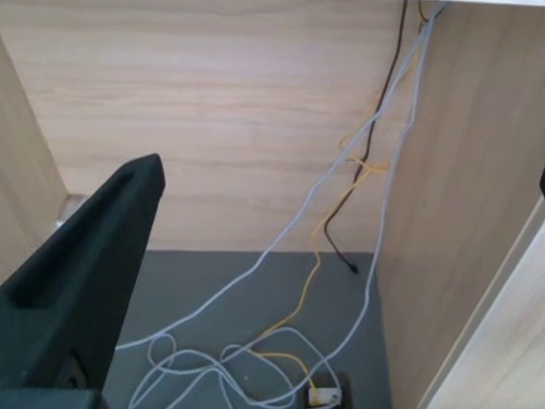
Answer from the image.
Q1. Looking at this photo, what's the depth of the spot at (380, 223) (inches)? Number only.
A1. 48.3

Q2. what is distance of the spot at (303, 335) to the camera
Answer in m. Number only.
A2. 1.194

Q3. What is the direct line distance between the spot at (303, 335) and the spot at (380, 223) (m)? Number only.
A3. 0.321

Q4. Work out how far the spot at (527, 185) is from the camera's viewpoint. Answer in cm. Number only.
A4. 51.3

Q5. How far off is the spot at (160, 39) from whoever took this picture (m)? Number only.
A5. 0.911

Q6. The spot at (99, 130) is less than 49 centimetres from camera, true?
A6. no

